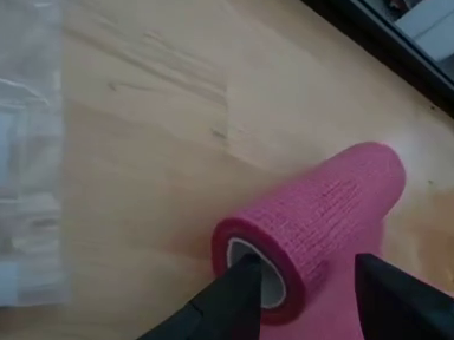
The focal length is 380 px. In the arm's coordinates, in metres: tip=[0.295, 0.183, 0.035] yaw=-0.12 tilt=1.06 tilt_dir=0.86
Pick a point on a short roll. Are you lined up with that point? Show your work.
Short roll: at (317, 220)
Going straight down, the gripper lands at: (304, 272)
Error right in the image ≈ 0.008 m
Error up in the image ≈ 0.019 m
Image right, in the arm's axes = (cos(yaw), sin(yaw)) = (cos(-0.12), sin(-0.12)) = (0.993, -0.120)
Image up, in the arm's axes = (-sin(yaw), cos(yaw)) = (0.120, 0.993)
Move = error right · image right + error up · image up = 0.008 · (0.993, -0.120) + 0.019 · (0.120, 0.993) = (0.010, 0.018) m
New position = tip + move = (0.295, 0.183) + (0.010, 0.018) = (0.305, 0.201) m
Distance to move = √(0.010² + 0.018²) = 0.021 m
Lined up (within 0.02 m)? 0.021 ≥ 0.02, so no
